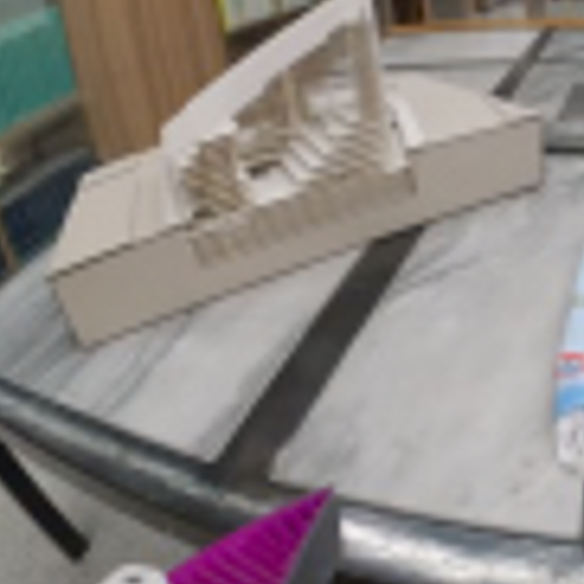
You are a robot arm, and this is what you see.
What's the z-distance of the grey table near (433, 381) from the camera, in mm? Number only.
386
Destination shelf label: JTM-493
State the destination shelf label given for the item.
The destination shelf label is JTM-493.
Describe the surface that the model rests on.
It rests on a grey, marble-patterned tabletop with dark strips across it.
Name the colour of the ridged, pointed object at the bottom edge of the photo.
It is bright purple or magenta.
Let me know the depth of the wooden block model near (292, 157). Measure in mm. Number only.
587
Roughly how far is the curved metal rail near (497, 542) from the wooden block model near (292, 157) in the actual scene, in mm? Number only.
439
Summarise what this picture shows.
A blurry view shows a pale architectural-looking model with a stepped middle and a slanted upright piece, standing on a table with a shiny dark rim.
